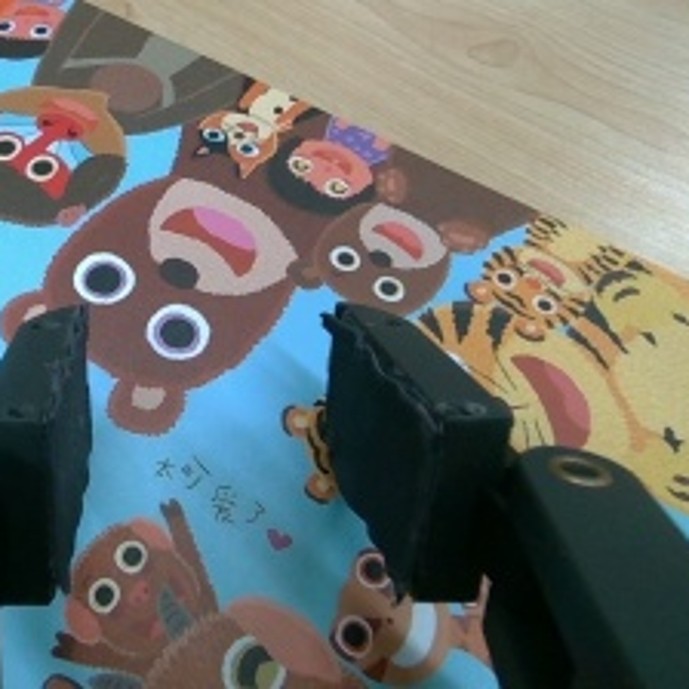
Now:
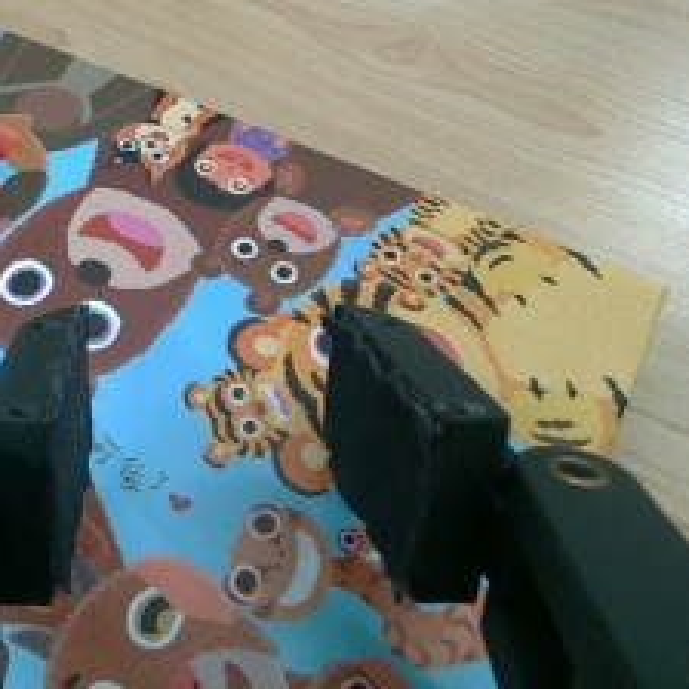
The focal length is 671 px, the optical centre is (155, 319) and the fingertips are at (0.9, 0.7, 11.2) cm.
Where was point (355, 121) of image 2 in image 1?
[445, 125]
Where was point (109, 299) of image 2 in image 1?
[196, 304]
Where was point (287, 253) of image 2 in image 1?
[392, 268]
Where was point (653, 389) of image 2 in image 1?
out of view
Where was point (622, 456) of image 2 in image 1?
out of view
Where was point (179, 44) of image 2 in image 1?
[255, 28]
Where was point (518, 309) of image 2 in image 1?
[648, 348]
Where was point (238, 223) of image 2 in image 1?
[337, 229]
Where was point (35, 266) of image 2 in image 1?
[113, 260]
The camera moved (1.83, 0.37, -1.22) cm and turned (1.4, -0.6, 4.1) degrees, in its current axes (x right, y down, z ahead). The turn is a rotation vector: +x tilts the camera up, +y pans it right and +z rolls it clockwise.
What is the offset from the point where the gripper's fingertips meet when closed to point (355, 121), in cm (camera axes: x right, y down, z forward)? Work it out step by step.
Match in image 1: (445, 125)
Lens distortion: small
With the camera's turn undone = (445, 125) rotated by (-1.4, 0.6, -4.1) degrees = (437, 121)
Parallax in x = 437 − 355 = 82 px
Pixels from centre = 437 − 155 = 282 px
Depth = (focal length × move right − pixels from centre × move ahead) / parallax = (671 × 1.83 − 282 × (-1.22)) / 82 = (1227.93 − (-344.04)) / 82 = 1571.97 / 82 = 19.2 cm
Right of the camera = (x − centre x) × depth / focal length = (355 − 155) × 19.2 / 671 = 5.7 cm
Down from the camera = (y − centre y) × depth / focal length = (121 − 319) × 19.2 / 671 = -5.7 cm
From the fingertips = (right, down, depth) − fingertips = (5.7, -5.7, 19.2) − (0.9, 0.7, 11.2) = (4.8, -6.4, 8.0) cm
If I closed now, would that point be between the fingertips? no
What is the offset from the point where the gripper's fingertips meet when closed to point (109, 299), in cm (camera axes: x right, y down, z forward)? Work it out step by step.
Match in image 1: (196, 304)
Lens distortion: small
With the camera's turn undone = (196, 304) rotated by (-1.4, 0.6, -4.1) degrees = (202, 317)
Parallax in x = 202 − 109 = 93 px
Pixels from centre = 202 − 155 = 47 px
Depth = (focal length × move right − pixels from centre × move ahead) / parallax = (671 × 1.83 − 47 × (-1.22)) / 93 = (1227.93 − (-57.34)) / 93 = 1285.27 / 93 = 13.8 cm
Right of the camera = (x − centre x) × depth / focal length = (109 − 155) × 13.8 / 671 = -0.9 cm
Down from the camera = (y − centre y) × depth / focal length = (299 − 319) × 13.8 / 671 = -0.4 cm
From the fingertips = (right, down, depth) − fingertips = (-0.9, -0.4, 13.8) − (0.9, 0.7, 11.2) = (-1.8, -1.1, 2.6) cm
If I closed now, would that point be between the fingertips? no
